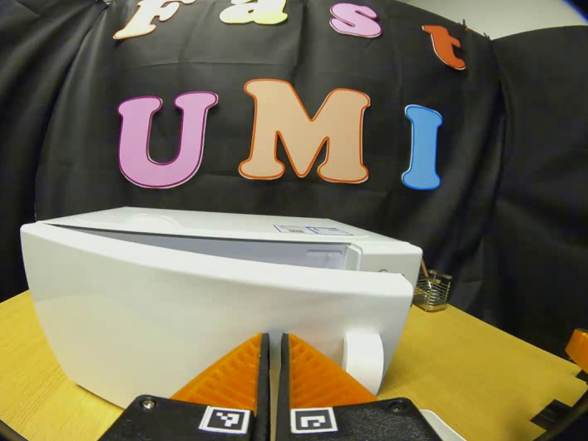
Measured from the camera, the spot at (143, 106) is 0.581 meters away.
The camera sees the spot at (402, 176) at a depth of 0.707 meters.
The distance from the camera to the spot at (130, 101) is 0.575 meters.
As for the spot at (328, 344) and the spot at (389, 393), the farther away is the spot at (389, 393).
